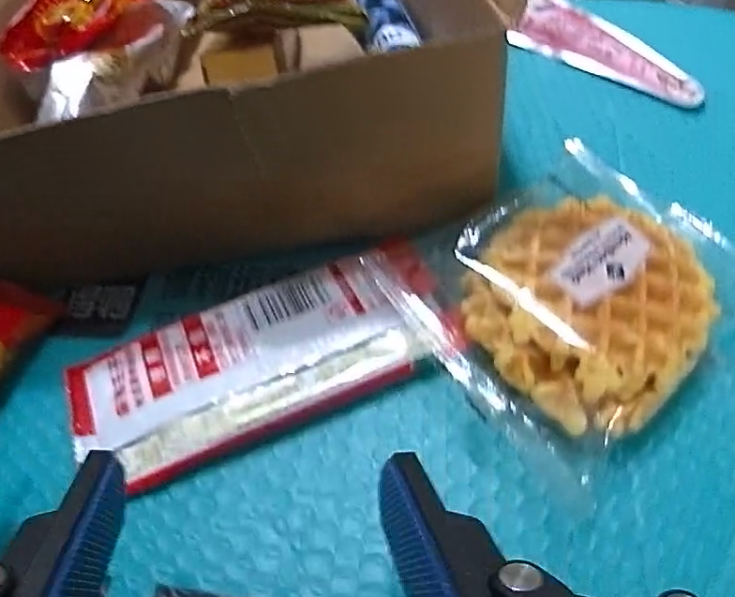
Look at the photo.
From the viewpoint, the spot at (148, 323) is farther than the spot at (519, 437) by approximately 3.7 cm.
Between the spot at (661, 62) and the spot at (321, 532), the lens is nearest to the spot at (321, 532).
The distance separating the spot at (339, 127) and the spot at (607, 305) is roughly 9.9 cm.
The distance from the camera to the spot at (485, 83) is 17.5 cm.
The picture puts the spot at (339, 127) at a depth of 17.5 cm.
